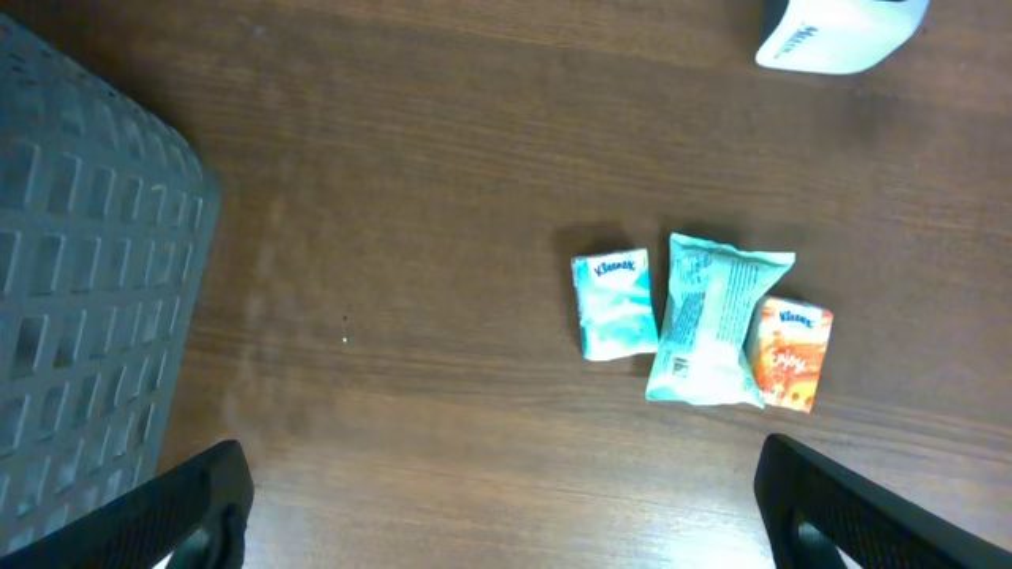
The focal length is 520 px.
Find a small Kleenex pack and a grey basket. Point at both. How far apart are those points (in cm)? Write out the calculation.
Small Kleenex pack: at (609, 275), depth ≈ 36.1 cm
Grey basket: at (111, 203), depth ≈ 25.1 cm
Gap across the image ≈ 26.9 cm
Depth gap = 36.1 - 25.1 = 11.0 cm
Distance = √(gap across the image² + depth gap²) = √(26.9² + 11.0²) = 29.1 cm
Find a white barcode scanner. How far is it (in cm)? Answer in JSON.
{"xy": [830, 37], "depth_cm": 34.5}
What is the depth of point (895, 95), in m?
0.394
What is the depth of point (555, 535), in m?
0.393
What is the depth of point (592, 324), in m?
0.363
